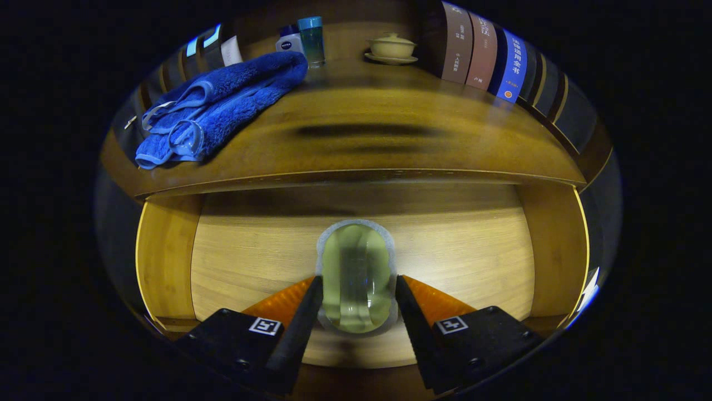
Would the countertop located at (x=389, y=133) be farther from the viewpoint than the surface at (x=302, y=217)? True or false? false
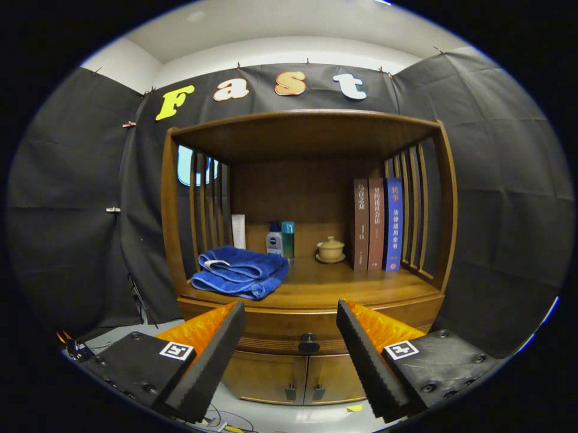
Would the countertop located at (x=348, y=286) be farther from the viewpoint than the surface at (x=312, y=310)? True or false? true
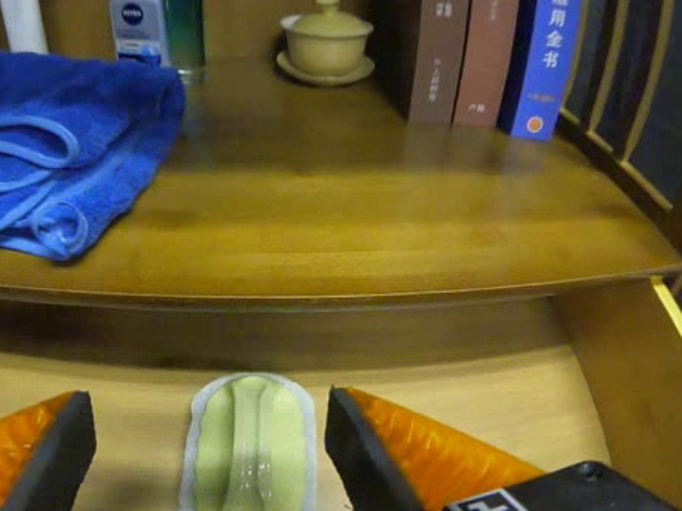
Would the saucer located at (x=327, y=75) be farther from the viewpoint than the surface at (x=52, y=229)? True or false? true
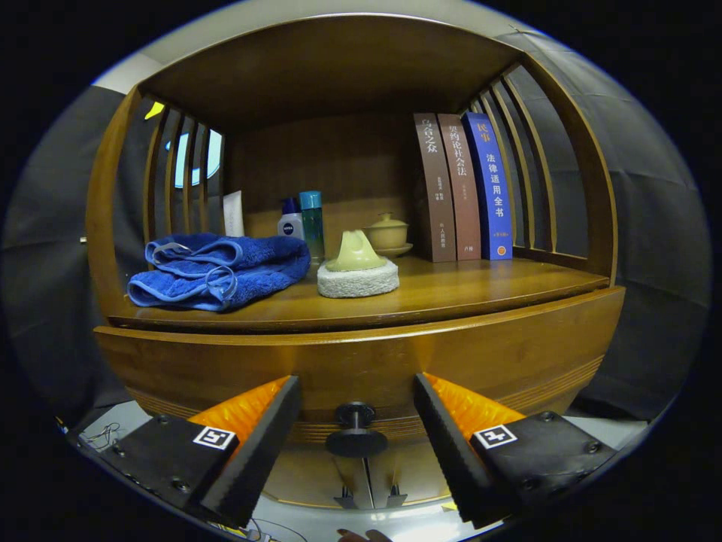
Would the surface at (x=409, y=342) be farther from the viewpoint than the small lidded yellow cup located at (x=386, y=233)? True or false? false
